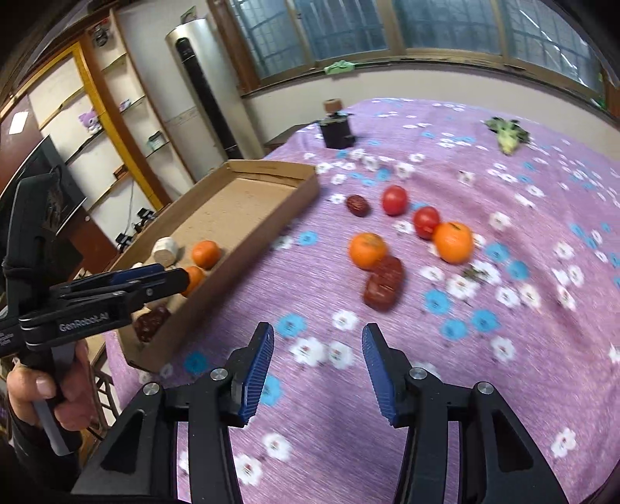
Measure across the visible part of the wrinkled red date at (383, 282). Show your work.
Physical size ≈ 2.6 cm
Opposite edges: (369, 276), (401, 290)
Size in the image = sqrt((401 - 369)^2 + (290 - 276)^2) = 35 px
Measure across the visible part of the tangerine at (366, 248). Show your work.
Physical size ≈ 3.1 cm
Opposite edges: (353, 262), (379, 236)
Size in the image = sqrt((379 - 353)^2 + (262 - 236)^2) = 37 px
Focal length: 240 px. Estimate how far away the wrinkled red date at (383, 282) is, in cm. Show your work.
Depth = focal length * physical size / size in the image = 240 * 2.6 / 35 = 17.8 cm
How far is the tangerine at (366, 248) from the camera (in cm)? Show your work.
Depth = focal length * physical size / size in the image = 240 * 3.1 / 37 = 20.1 cm
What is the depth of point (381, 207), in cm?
25.3
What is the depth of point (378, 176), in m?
0.296
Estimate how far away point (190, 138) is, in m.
1.662
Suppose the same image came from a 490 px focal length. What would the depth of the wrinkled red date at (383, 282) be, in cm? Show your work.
Depth = focal length * physical size / size in the image = 490 * 2.6 / 35 = 36.4 cm
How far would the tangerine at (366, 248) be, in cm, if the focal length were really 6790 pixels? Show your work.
Depth = focal length * physical size / size in the image = 6790 * 3.1 / 37 = 568.9 cm
